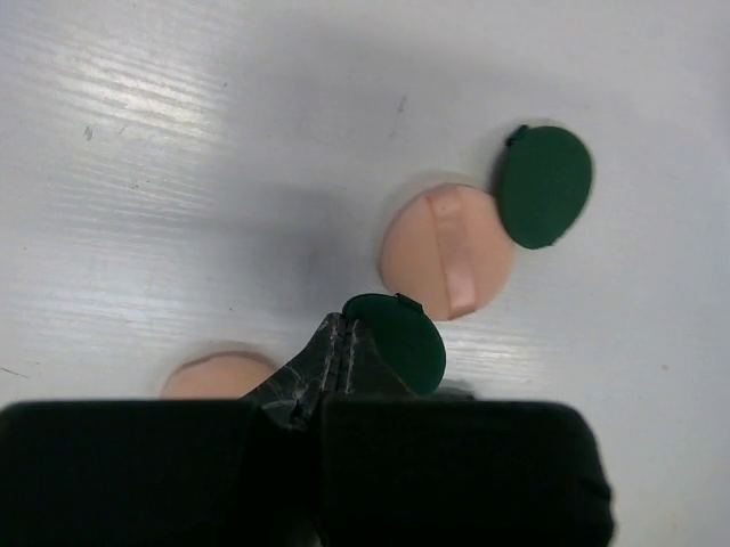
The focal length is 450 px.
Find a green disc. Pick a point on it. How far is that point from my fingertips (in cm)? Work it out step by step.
Where the fingertips would meet: at (346, 327), depth ≈ 14.9 cm
Green disc: at (543, 188), depth ≈ 19.0 cm
Forward = object depth - fingertip depth = 19.0 - 14.9 = 4.1 cm
Right of the fingertips ≈ 8.2 cm
Down from the fingertips ≈ -5.5 cm
Total distance = √(forward² + right² + down²) = √(4.1² + 8.2² + (-5.5)²) = 10.7 cm
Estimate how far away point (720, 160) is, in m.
0.217
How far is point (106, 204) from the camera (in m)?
0.162
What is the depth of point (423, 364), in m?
0.155
